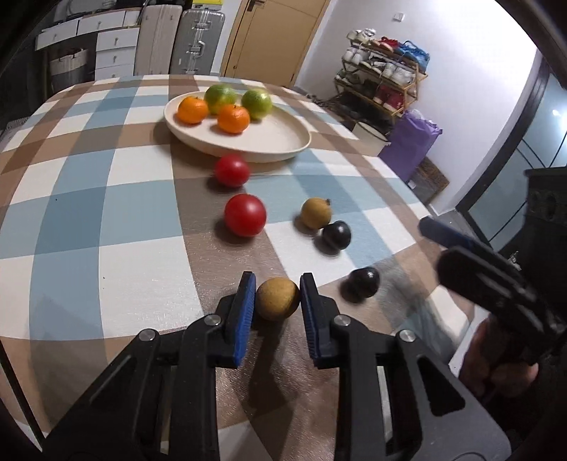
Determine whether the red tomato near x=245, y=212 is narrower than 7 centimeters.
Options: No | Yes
Yes
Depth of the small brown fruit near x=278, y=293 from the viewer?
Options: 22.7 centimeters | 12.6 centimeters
12.6 centimeters
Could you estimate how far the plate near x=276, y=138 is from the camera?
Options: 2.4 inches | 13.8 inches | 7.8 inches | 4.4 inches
13.8 inches
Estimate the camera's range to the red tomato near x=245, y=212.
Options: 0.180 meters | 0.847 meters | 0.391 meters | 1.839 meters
0.180 meters
